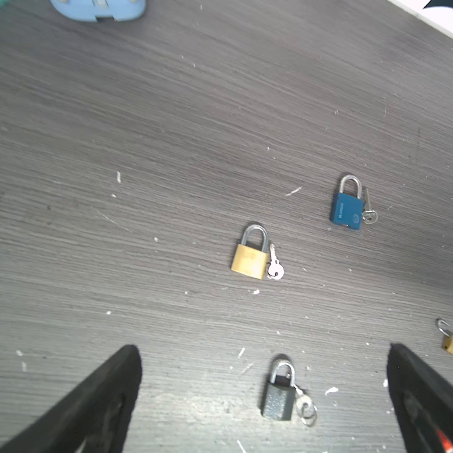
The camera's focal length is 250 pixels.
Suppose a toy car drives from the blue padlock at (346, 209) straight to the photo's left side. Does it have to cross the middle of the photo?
yes

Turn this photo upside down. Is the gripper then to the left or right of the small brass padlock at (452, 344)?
right

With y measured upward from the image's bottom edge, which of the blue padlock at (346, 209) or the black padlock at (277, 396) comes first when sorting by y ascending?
the black padlock

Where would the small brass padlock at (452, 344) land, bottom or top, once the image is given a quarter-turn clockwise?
bottom

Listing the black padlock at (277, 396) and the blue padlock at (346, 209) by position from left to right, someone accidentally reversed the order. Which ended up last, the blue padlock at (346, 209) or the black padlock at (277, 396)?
the black padlock

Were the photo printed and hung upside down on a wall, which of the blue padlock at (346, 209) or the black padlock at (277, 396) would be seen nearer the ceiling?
the black padlock

